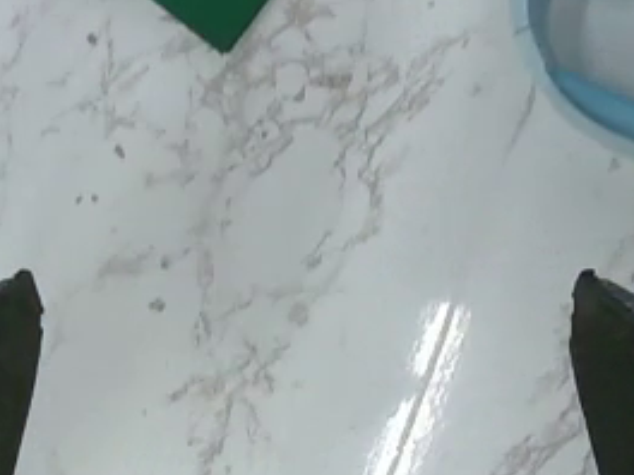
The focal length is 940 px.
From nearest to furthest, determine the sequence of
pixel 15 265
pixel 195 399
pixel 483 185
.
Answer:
pixel 483 185
pixel 195 399
pixel 15 265

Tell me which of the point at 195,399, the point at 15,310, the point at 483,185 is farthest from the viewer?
the point at 195,399

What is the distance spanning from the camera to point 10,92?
0.641 metres

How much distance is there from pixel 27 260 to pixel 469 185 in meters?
0.293

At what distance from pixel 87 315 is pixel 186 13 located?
19.6 cm

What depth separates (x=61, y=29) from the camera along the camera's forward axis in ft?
2.074

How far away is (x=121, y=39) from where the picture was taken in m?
0.609

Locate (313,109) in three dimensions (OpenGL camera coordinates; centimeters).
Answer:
(-0.2, 7.5, -54.1)

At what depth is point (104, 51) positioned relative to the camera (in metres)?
0.613

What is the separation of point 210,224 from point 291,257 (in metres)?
0.058

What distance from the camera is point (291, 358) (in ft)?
1.708

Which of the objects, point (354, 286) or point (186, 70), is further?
point (186, 70)

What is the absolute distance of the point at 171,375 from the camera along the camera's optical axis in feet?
1.804

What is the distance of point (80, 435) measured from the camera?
0.569 metres

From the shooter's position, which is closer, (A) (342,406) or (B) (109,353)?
(A) (342,406)

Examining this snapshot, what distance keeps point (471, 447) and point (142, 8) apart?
34.4cm

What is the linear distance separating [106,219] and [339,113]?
16.5 cm

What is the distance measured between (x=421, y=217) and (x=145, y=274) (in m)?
0.175

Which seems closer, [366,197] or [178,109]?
[366,197]

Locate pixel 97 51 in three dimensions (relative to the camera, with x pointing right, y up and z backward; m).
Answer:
(-0.146, 0.124, -0.616)

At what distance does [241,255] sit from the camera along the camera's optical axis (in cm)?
54.4

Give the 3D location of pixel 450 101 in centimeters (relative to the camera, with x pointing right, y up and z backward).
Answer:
(7.2, 7.4, -50.7)

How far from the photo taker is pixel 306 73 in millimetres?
547
